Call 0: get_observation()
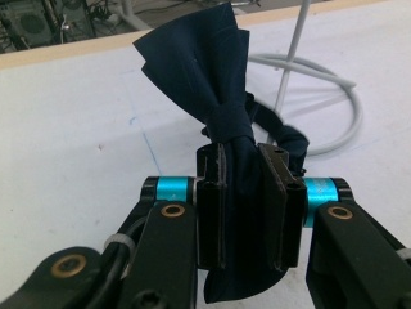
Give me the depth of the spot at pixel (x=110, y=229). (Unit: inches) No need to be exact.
Approx. 6 in.
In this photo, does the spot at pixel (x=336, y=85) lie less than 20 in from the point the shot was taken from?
Yes.
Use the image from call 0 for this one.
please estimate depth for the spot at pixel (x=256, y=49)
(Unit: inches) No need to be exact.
Approx. 12 in.
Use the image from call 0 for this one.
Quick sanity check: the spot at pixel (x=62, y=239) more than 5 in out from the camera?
Yes.
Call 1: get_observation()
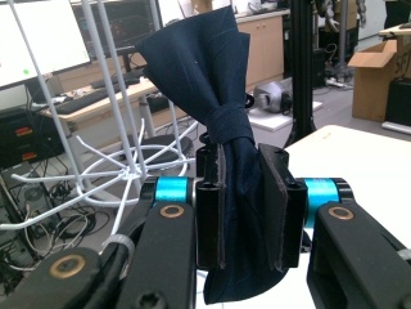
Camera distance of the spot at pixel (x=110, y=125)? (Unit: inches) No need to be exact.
Approx. 72 in.
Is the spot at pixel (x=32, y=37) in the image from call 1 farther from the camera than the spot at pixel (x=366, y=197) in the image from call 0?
Yes.
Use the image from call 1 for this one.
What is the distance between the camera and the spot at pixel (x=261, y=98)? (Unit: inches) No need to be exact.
Approx. 100 in.
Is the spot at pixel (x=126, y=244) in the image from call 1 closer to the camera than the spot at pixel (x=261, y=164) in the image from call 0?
Yes.
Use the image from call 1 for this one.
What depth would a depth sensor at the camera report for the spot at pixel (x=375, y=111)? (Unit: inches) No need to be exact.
Approx. 85 in.
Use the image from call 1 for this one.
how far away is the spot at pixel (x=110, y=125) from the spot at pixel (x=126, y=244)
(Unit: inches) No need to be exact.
Approx. 74 in.
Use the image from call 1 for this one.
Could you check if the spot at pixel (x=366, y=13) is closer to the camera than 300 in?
Yes.
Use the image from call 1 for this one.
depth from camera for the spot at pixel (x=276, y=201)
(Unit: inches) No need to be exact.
Approx. 3 in.
